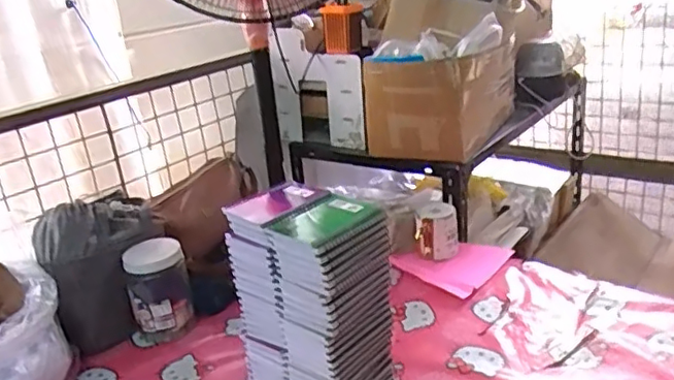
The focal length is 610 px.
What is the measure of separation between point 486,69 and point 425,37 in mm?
177

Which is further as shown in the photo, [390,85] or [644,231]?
[644,231]

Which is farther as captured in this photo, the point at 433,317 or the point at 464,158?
the point at 464,158

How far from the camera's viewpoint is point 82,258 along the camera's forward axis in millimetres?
985

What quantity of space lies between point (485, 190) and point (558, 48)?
427 mm

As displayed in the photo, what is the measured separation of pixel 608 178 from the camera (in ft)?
6.29

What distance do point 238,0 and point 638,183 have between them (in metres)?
1.42

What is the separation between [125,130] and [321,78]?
43.4 centimetres

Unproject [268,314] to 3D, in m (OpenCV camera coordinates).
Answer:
(-0.094, 0.170, 0.848)

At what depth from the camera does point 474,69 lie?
1.24 metres

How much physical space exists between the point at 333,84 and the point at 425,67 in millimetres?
266

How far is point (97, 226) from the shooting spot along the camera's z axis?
3.344 feet

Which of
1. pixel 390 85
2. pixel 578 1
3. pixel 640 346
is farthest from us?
pixel 578 1

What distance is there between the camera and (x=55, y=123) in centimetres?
111.5

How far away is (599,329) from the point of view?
951mm

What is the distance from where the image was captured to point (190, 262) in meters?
1.20

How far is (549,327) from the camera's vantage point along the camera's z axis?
975 mm

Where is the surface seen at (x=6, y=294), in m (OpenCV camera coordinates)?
(-0.520, 0.164, 0.982)

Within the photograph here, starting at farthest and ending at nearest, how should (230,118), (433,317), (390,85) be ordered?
1. (230,118)
2. (390,85)
3. (433,317)

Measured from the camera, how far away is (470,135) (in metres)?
1.21

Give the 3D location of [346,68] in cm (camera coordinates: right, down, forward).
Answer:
(2.2, -26.4, 133.0)

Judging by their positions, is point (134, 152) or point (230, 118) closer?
point (134, 152)

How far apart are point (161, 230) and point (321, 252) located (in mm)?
509
